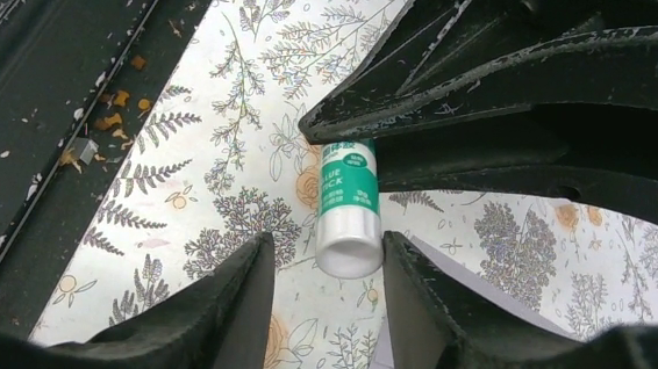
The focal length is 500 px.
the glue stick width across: 18 millimetres
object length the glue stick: 45 millimetres
